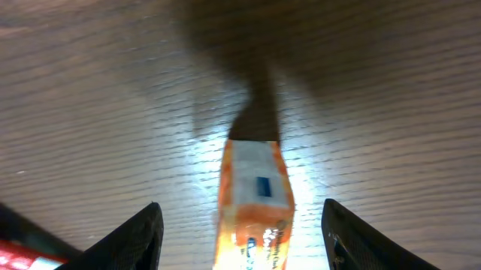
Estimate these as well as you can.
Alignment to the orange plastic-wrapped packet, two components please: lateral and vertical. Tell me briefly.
Shift 0.6 cm to the right and 2.2 cm up.
